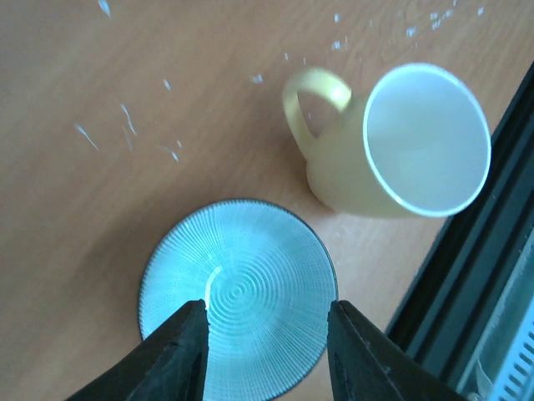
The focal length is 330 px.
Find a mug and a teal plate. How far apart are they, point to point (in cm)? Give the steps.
Mug: at (405, 150), depth ≈ 22.6 cm
Teal plate: at (244, 255), depth ≈ 22.4 cm
Offset across the image ≈ 13.3 cm
Depth offset = 22.6 - 22.4 = 0.2 cm
Straight-line distance = √(offset across the image² + depth offset²) = √(13.3² + 0.2²) = 13.3 cm
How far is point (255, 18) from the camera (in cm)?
26.2
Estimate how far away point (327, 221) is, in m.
0.260
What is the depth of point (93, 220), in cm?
21.8
